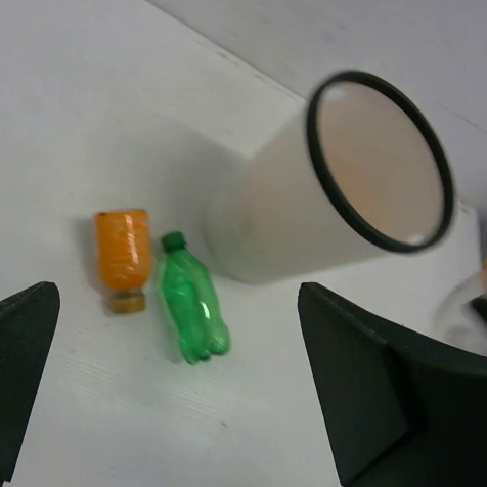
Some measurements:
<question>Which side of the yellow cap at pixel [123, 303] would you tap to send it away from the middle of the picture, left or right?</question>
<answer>right</answer>
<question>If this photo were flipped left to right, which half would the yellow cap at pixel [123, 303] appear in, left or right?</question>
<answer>right</answer>
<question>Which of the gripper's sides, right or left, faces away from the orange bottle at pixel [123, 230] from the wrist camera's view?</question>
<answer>right</answer>
